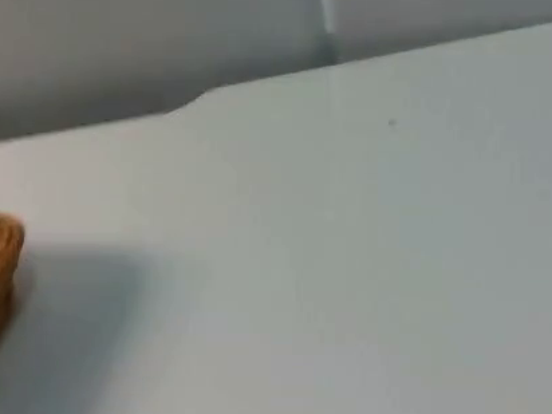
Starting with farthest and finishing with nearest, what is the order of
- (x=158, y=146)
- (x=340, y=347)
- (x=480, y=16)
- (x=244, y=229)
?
1. (x=480, y=16)
2. (x=158, y=146)
3. (x=244, y=229)
4. (x=340, y=347)

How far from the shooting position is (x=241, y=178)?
2.333 feet

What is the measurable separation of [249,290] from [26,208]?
24.0cm

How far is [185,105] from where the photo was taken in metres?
0.81

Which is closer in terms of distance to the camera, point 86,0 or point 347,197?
point 347,197

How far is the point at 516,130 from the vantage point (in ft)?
2.31

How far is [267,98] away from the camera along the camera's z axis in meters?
0.80

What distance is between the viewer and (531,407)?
495 millimetres

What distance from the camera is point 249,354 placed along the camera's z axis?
55.9 cm

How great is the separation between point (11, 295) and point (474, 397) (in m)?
0.35

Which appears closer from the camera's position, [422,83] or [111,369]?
[111,369]

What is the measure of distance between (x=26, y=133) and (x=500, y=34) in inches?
19.65

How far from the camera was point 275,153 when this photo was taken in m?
0.73

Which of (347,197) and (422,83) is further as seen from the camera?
(422,83)

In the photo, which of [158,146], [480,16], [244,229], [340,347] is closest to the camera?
[340,347]

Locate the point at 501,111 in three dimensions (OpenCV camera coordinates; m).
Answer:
(0.197, -0.082, 0.727)

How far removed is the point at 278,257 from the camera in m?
0.63

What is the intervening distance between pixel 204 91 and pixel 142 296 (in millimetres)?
317

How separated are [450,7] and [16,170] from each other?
453 mm

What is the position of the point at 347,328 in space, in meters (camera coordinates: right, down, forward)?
(0.050, 0.085, 0.564)

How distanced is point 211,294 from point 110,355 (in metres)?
0.09

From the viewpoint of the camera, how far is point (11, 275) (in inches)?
23.52

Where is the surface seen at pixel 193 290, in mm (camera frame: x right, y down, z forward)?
(-63, 63, 615)
